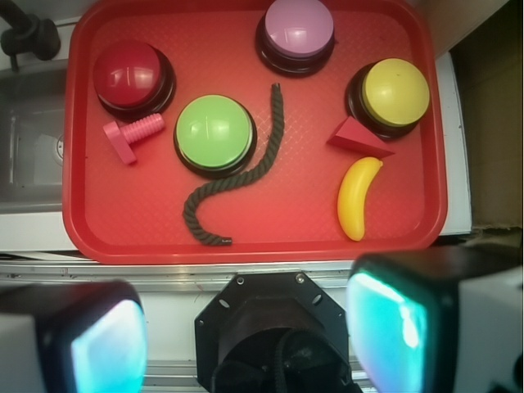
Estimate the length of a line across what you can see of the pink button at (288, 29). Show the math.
True size: about 7.0 cm
Endpoints: (264, 29), (333, 29)
Size in the image = 333 - 264 = 69 px
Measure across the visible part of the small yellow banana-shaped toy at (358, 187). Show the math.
True size: about 8.2 cm
Endpoints: (346, 234), (366, 157)
Size in the image = sqrt((366 - 346)^2 + (234 - 157)^2) = 80 px
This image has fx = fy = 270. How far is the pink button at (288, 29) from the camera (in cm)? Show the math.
Distance from the camera = focal length * true size / size in the image = 270 * 7.0 / 69 = 27.4 cm
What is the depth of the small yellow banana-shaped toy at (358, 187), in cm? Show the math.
Distance from the camera = focal length * true size / size in the image = 270 * 8.2 / 80 = 27.7 cm
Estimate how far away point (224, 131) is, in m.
0.25
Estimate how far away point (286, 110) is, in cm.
29.3
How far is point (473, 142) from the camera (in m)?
0.29
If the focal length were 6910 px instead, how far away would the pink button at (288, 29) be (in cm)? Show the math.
Distance from the camera = focal length * true size / size in the image = 6910 * 7.0 / 69 = 701.0 cm
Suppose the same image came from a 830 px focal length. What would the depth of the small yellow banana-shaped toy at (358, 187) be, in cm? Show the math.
Distance from the camera = focal length * true size / size in the image = 830 * 8.2 / 80 = 85.1 cm
